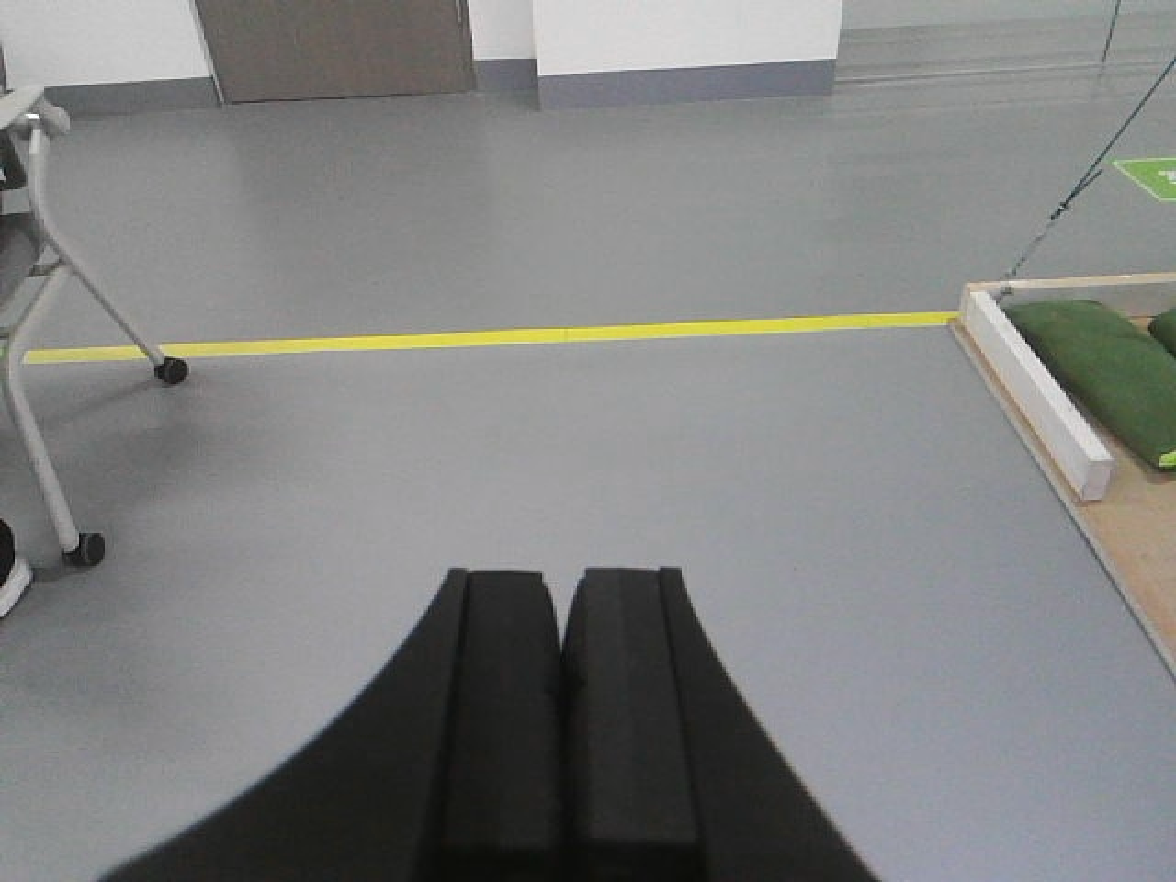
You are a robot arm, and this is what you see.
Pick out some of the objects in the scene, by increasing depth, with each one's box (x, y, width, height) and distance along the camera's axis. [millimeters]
1. wooden board: [952, 322, 224, 354]; 1315 mm
2. wooden board: [961, 290, 153, 212]; 1366 mm
3. green bean bag: [1007, 301, 169, 168]; 1500 mm
4. green bean bag: [1148, 309, 28, 46]; 1663 mm
5. wooden board: [965, 272, 211, 44]; 1732 mm
6. green sign: [1114, 158, 62, 44]; 2346 mm
7. brown door: [197, 0, 275, 101]; 3259 mm

